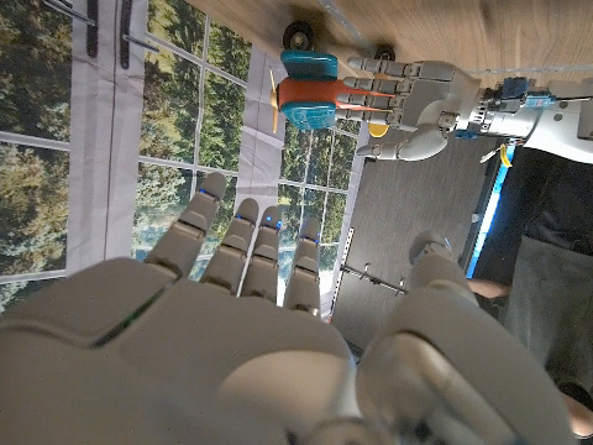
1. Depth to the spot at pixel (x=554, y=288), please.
124.4cm
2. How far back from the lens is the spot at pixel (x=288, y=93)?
54.5cm
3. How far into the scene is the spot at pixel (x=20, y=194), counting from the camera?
42.0cm
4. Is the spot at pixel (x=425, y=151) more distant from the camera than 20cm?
yes
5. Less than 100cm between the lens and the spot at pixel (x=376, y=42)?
yes
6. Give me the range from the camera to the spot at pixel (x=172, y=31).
52.7cm
